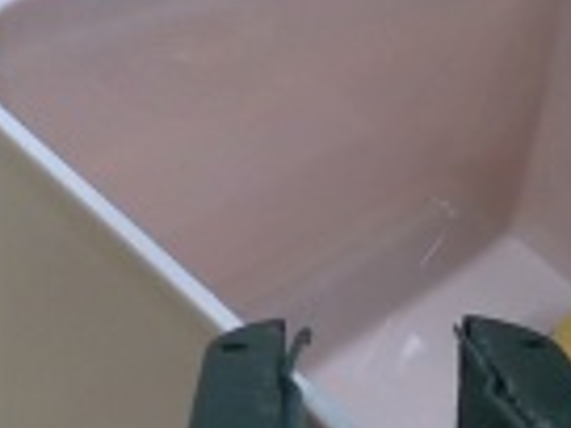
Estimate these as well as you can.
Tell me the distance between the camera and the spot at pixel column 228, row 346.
101 mm or so.
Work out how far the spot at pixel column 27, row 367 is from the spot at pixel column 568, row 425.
It's about 126 mm.
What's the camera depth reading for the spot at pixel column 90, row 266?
The spot at pixel column 90, row 266 sits about 138 mm away.
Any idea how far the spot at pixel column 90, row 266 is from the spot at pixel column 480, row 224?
It comes to 217 mm.
